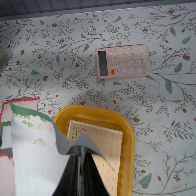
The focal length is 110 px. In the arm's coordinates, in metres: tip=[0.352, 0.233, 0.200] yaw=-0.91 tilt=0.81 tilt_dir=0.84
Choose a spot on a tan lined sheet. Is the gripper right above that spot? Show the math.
Tan lined sheet: pixel (106, 144)
Spot straight below the gripper: (82, 159)
Error right in the picture ~ 0.025 m
Error up in the picture ~ 0.002 m
Picture right, in the arm's axes = (cos(yaw), sin(yaw)) = (cos(-0.91), sin(-0.91)) = (0.614, -0.790)
Picture up, in the arm's axes = (-sin(yaw), cos(yaw)) = (0.790, 0.614)
Move = error right * picture right + error up * picture up = 0.025 * (0.614, -0.790) + 0.002 * (0.790, 0.614) = (0.017, -0.019) m
Target = tip + move = (0.352, 0.233) + (0.017, -0.019) = (0.369, 0.214) m
Distance to move = sqrt(0.017**2 + (-0.019)**2) = 0.025 m
Lined up (within 0.02 m)? 0.025 >= 0.02, so no
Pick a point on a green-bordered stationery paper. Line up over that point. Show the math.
Green-bordered stationery paper: pixel (35, 153)
Spot straight below the gripper: (82, 159)
Error right in the picture ~ -0.054 m
Error up in the picture ~ 0.001 m
Picture right, in the arm's axes = (cos(yaw), sin(yaw)) = (cos(-0.91), sin(-0.91)) = (0.614, -0.790)
Picture up, in the arm's axes = (-sin(yaw), cos(yaw)) = (0.790, 0.614)
Move = error right * picture right + error up * picture up = -0.054 * (0.614, -0.790) + 0.001 * (0.790, 0.614) = (-0.032, 0.043) m
Target = tip + move = (0.352, 0.233) + (-0.032, 0.043) = (0.320, 0.276) m
Distance to move = sqrt((-0.032)**2 + 0.043**2) = 0.054 m
Lined up before moving (within 0.02 m)? 0.054 >= 0.02, so no
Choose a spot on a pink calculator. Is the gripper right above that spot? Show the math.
Pink calculator: pixel (124, 60)
Spot straight below the gripper: (82, 159)
Error right in the picture ~ 0.086 m
Error up in the picture ~ 0.204 m
Picture right, in the arm's axes = (cos(yaw), sin(yaw)) = (cos(-0.91), sin(-0.91)) = (0.614, -0.790)
Picture up, in the arm's axes = (-sin(yaw), cos(yaw)) = (0.790, 0.614)
Move = error right * picture right + error up * picture up = 0.086 * (0.614, -0.790) + 0.204 * (0.790, 0.614) = (0.214, 0.057) m
Target = tip + move = (0.352, 0.233) + (0.214, 0.057) = (0.566, 0.290) m
Distance to move = sqrt(0.214**2 + 0.057**2) = 0.221 m
Lined up (within 0.02 m)? 0.221 >= 0.02, so no
